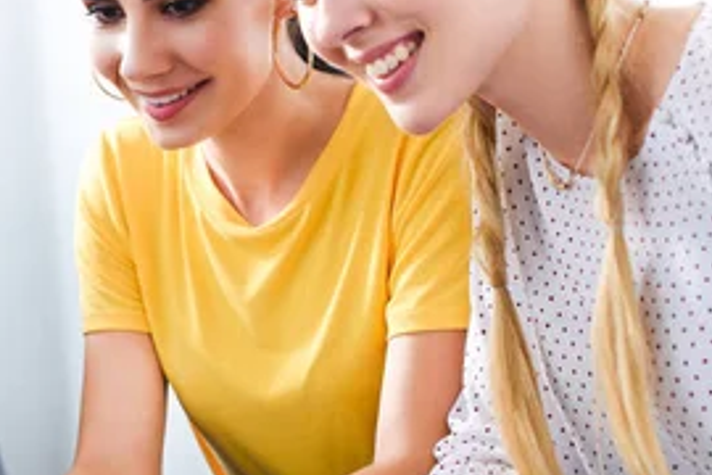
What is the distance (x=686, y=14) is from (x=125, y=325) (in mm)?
776

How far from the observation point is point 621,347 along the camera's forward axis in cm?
139

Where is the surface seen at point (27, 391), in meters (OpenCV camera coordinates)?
(-0.63, 0.30, 3.63)

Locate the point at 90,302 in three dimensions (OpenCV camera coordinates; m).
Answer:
(-0.28, 0.07, 1.99)

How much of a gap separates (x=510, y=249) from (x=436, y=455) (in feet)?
0.61

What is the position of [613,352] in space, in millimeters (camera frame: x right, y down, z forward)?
(187, 83, 1404)

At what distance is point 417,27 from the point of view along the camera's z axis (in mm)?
1345

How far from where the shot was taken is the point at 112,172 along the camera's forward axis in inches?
80.3

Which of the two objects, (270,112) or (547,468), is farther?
(270,112)

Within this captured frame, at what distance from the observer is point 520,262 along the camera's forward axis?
1534 millimetres

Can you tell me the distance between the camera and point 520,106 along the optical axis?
1.44 m

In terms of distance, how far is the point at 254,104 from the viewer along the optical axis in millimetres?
1947

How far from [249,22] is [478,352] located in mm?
478

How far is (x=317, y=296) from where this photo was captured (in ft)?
6.26

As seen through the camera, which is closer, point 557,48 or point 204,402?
point 557,48

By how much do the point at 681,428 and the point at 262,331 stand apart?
2.00 feet

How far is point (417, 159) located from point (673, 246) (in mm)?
535

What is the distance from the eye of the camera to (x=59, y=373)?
3658 mm

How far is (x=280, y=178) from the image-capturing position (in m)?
1.98

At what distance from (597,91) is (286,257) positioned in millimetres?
608

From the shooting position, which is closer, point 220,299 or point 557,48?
point 557,48
